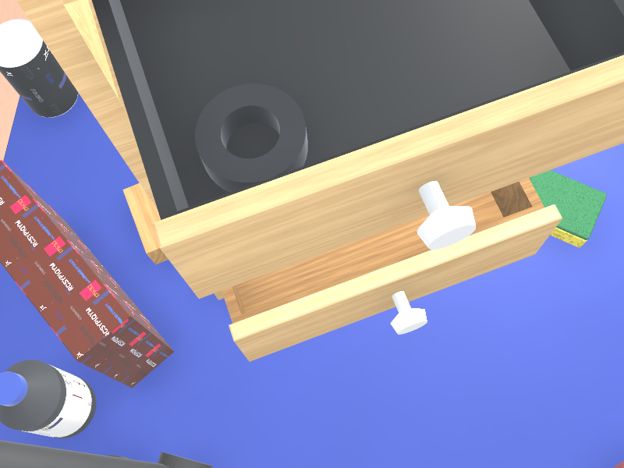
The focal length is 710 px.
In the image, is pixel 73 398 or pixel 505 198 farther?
pixel 73 398

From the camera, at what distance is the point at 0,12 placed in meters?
2.062

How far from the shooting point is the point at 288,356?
0.789 meters

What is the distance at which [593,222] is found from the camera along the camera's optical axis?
2.597ft

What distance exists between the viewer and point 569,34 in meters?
0.390

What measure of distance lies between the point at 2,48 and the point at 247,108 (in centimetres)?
54.5

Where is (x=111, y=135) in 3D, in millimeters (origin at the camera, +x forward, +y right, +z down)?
(443, -126, -62)

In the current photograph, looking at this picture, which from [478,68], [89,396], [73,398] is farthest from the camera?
[89,396]

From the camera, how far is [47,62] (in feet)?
2.716

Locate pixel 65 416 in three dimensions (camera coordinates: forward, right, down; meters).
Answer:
(0.707, -0.247, 0.182)

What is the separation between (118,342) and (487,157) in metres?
0.445

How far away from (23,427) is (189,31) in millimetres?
441

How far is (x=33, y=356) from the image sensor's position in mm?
804

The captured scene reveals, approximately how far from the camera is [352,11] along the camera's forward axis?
42.4 cm

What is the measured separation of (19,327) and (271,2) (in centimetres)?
55.7

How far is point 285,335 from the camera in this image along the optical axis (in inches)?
20.71

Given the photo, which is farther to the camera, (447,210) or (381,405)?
(381,405)
